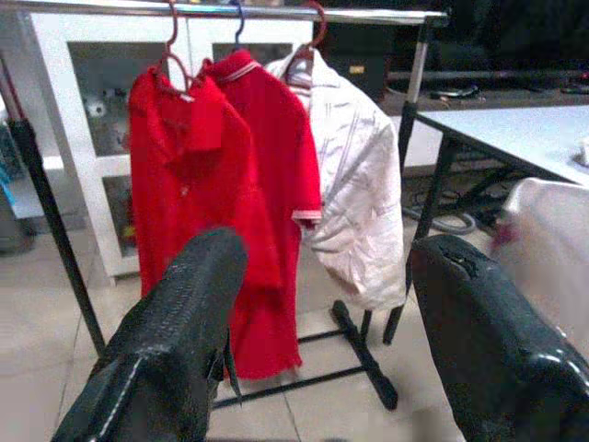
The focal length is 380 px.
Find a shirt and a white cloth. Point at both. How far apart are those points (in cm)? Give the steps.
Shirt: pixel (195, 183), depth ≈ 59.6 cm
White cloth: pixel (356, 241), depth ≈ 69.7 cm
Difference in the image plane ≈ 28.9 cm
Depth difference = 69.7 - 59.6 = 10.1 cm
Straight-line distance = √(difference in the image plane² + depth difference²) = √(28.9² + 10.1²) = 30.6 cm
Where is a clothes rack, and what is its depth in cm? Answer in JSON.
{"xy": [424, 18], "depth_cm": 62.7}
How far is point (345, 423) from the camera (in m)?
0.895
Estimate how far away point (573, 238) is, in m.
0.326
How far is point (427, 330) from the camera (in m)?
0.093
